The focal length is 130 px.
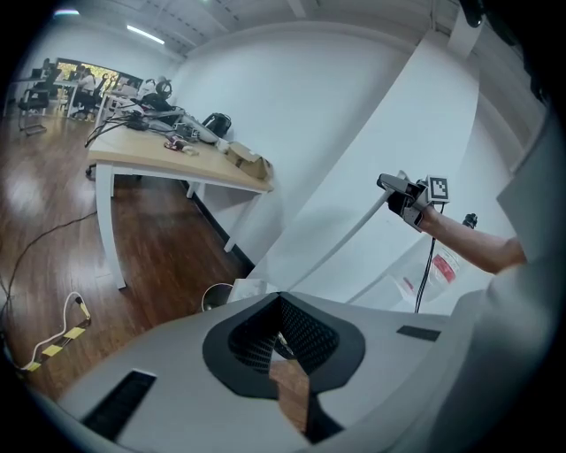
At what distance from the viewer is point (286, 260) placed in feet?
2.511

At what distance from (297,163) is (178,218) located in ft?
3.992

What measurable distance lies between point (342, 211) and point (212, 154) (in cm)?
85.8

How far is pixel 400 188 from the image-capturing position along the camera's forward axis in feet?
0.859

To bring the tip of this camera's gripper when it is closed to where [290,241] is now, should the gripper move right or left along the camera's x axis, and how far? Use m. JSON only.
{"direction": "right", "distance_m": 0.058}

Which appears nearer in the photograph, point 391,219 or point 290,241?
point 391,219

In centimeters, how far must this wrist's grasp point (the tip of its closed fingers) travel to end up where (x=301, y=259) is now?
64.4

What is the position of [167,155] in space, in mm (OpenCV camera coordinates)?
(-421, -256, 386)

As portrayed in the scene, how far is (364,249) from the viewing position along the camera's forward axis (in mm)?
577

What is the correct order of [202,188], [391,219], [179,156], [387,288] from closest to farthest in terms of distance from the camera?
[179,156] → [391,219] → [387,288] → [202,188]

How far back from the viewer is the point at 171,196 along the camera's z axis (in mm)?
1293

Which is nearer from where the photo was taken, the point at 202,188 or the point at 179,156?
the point at 179,156

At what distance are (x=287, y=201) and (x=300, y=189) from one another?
0.127 m

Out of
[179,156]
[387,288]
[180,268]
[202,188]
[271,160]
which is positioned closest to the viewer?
[179,156]

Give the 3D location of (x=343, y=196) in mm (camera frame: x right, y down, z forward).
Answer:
(314, -126, 603)

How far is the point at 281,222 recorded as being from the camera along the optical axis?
1036mm

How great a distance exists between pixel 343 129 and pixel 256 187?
727mm

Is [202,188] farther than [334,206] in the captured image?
Yes

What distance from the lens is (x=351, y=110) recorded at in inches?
27.91

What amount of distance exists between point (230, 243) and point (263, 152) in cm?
87.2

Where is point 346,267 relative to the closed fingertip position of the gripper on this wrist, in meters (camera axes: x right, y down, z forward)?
(0.336, 0.176, 0.510)

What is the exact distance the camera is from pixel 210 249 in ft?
3.713

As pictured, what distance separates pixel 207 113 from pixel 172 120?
114.8cm

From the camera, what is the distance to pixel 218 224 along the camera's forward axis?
1.342 meters

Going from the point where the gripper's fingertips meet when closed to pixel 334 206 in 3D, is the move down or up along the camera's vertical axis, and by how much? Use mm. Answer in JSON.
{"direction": "up", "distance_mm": 134}

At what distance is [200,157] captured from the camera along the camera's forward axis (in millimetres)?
589

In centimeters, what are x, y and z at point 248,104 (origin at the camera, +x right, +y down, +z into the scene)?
(-29.9, -118.7, 106.5)
